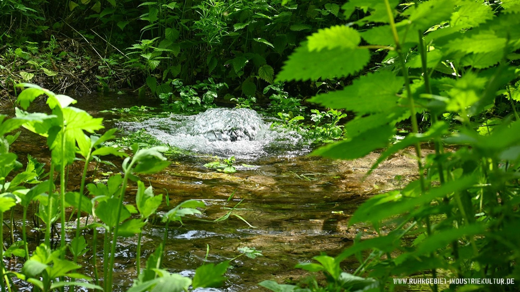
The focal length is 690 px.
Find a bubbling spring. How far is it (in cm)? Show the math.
Location: (222, 134)
Endpoints: (118, 123), (306, 142)
Size in pixels = sqrt((306 - 118)^2 + (142 - 123)^2) = 189 px
Real size ≈ 122.3 cm
Depth = focal length * real size / size in pixels = 690 * 122.3 / 189 = 446.5 cm
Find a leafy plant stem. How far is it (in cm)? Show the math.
Location: (63, 196)
Endpoints: (62, 257), (64, 128)
Size in pixels = sqrt((64 - 62)^2 + (257 - 128)^2) = 129 px
Real size ≈ 32.8 cm
Depth = focal length * real size / size in pixels = 690 * 32.8 / 129 = 175.4 cm
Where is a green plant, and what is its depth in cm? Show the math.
Location: (223, 165)
Endpoints: (204, 164), (234, 166)
Size in pixels = sqrt((234 - 204)^2 + (166 - 164)^2) = 30 px
Real size ≈ 15.1 cm
Depth = focal length * real size / size in pixels = 690 * 15.1 / 30 = 347.3 cm
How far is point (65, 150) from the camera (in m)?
1.807
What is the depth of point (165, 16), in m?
6.143
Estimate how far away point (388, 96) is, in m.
1.575
